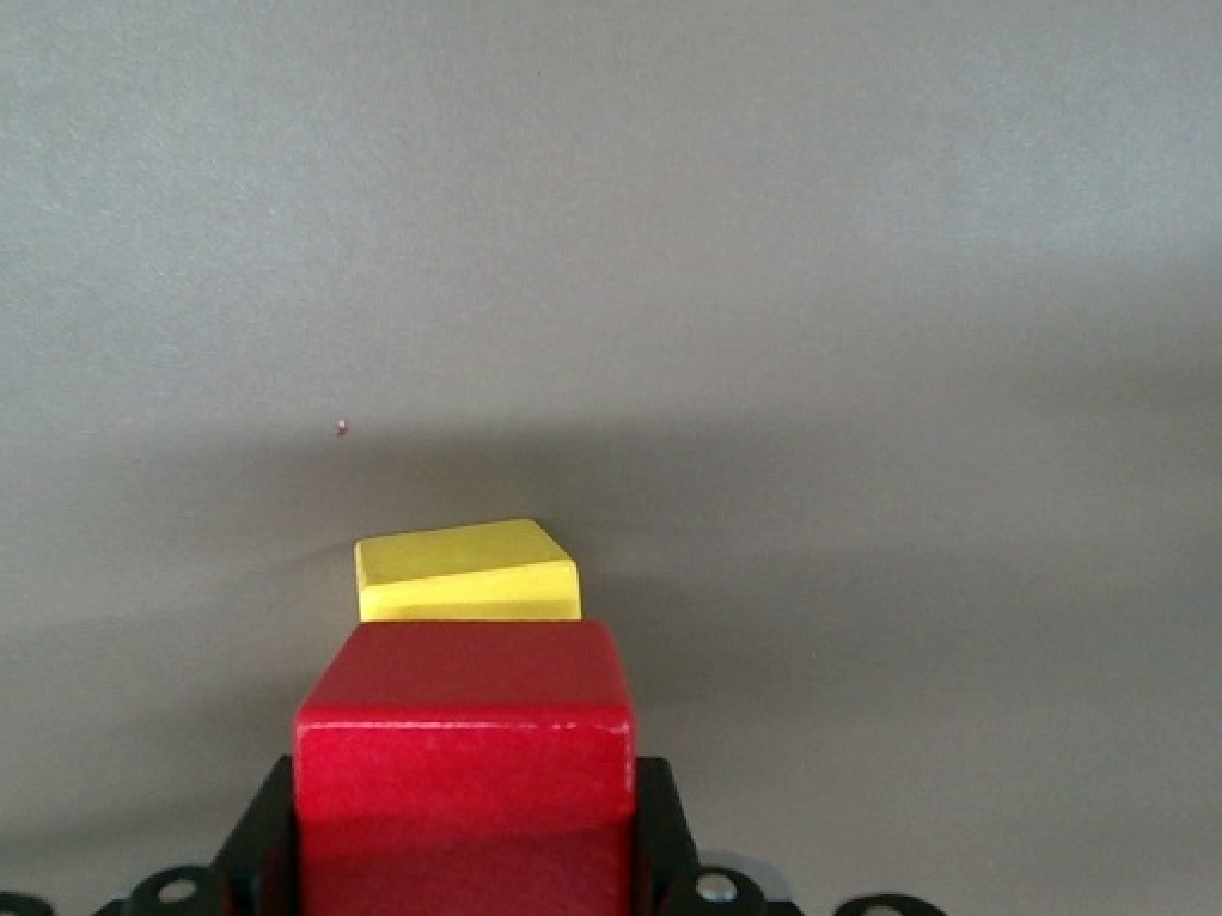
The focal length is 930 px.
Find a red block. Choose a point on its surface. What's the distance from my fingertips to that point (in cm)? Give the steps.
Where the fingertips would meet: at (470, 808), depth ≈ 16.4 cm
Red block: at (460, 747), depth ≈ 13.7 cm
Forward = object depth - fingertip depth = 13.7 - 16.4 = -2.7 cm
Right of the fingertips ≈ 0.0 cm
Down from the fingertips ≈ -1.9 cm
Distance = √(forward² + right² + down²) = √((-2.7)² + 0.0² + (-1.9)²) = 3.3 cm
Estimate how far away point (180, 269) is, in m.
0.230
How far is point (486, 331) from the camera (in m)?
0.249
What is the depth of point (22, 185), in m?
0.219
